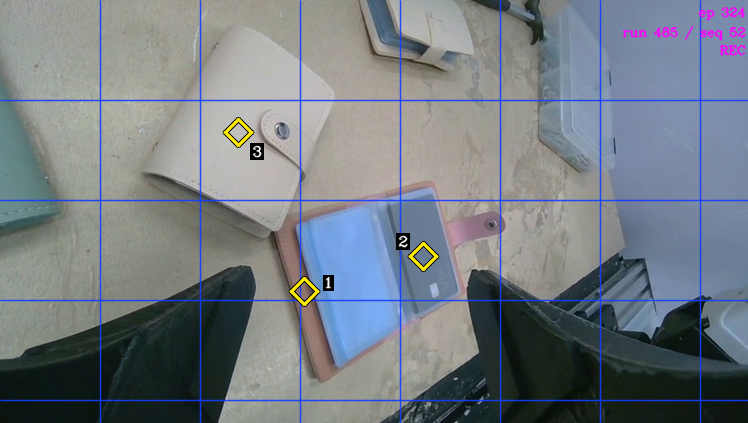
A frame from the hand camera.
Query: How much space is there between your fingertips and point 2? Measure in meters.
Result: Around 0.16 m to point 2.
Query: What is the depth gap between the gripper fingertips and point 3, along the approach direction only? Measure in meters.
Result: Close to 0.09 m.
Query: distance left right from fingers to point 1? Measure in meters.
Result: 0.04 m to the left or so.
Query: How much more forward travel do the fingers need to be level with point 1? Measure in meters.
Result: Close to 0.04 m.
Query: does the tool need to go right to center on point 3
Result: Nope
